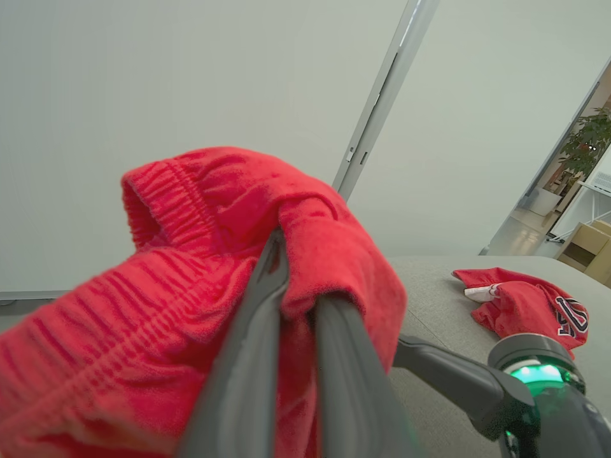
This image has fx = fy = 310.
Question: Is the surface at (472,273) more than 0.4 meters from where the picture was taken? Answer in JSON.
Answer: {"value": true}

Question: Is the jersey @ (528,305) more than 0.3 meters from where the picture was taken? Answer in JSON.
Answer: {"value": true}

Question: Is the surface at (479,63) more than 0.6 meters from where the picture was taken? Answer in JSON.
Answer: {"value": true}

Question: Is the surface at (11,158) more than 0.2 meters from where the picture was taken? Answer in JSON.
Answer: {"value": true}

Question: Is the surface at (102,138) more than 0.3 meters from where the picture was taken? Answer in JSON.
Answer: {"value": true}

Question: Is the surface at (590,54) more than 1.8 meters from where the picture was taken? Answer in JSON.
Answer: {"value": false}

